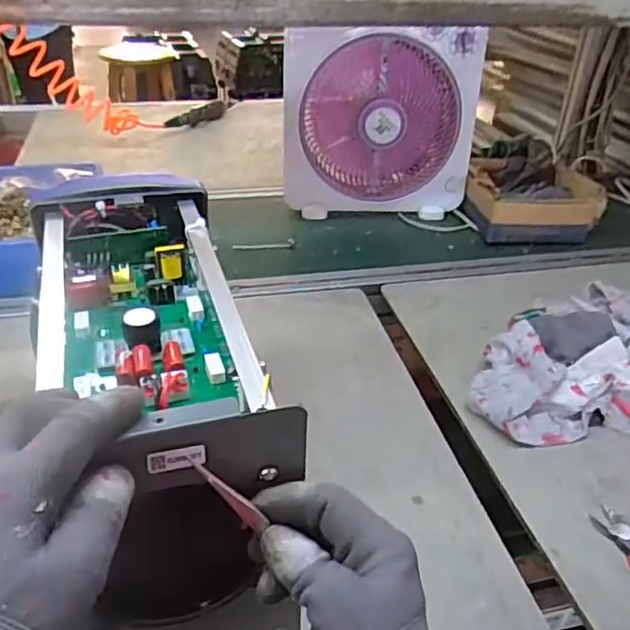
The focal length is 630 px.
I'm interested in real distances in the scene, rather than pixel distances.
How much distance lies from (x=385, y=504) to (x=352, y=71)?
2.549 ft

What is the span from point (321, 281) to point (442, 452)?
1.250 feet

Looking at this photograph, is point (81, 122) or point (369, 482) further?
point (81, 122)

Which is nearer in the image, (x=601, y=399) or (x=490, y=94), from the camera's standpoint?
(x=601, y=399)

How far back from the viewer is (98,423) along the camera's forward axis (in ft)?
0.93

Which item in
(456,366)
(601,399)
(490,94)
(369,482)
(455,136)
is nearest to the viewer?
(369,482)

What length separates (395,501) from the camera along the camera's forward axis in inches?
23.78

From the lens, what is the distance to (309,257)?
3.292ft

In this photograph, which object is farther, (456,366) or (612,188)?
(612,188)

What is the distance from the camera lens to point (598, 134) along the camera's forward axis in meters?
1.30

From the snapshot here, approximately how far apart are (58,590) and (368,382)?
1.749 feet

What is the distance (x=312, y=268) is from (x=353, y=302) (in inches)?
4.36

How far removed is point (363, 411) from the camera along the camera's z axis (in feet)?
2.30

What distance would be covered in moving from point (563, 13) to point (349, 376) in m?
0.56

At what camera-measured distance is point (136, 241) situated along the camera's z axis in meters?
0.54

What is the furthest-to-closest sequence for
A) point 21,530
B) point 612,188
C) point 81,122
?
point 81,122
point 612,188
point 21,530

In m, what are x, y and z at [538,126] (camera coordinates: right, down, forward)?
(0.700, -0.592, 1.962)

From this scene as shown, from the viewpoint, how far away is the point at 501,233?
1.07 metres

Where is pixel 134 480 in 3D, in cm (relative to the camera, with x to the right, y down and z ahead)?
(-8.8, 8.0, 30.3)

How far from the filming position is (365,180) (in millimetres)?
1127

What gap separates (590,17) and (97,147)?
3.410 ft

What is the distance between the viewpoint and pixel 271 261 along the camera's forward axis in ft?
3.21

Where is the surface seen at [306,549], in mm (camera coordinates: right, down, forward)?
(-4, 121, 324)
